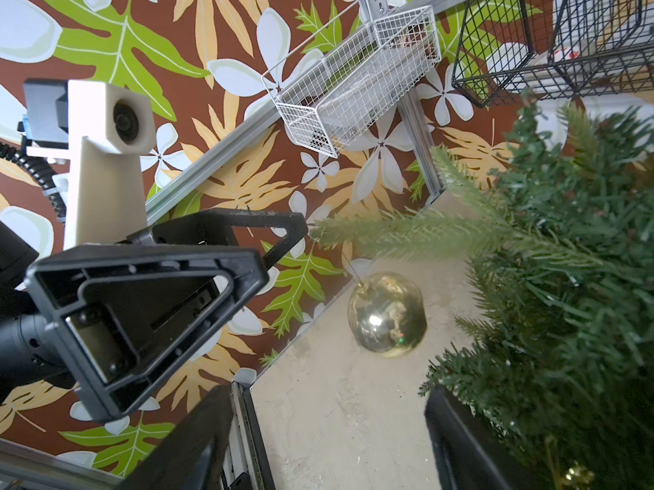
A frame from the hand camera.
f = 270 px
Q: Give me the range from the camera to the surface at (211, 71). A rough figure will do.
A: 19 in.
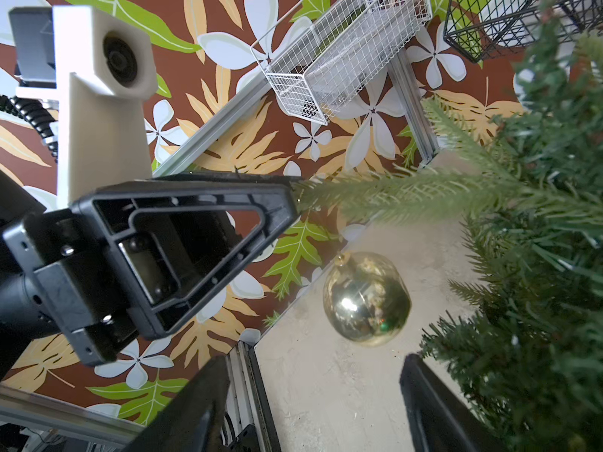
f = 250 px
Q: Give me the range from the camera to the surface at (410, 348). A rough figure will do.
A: 16 in.
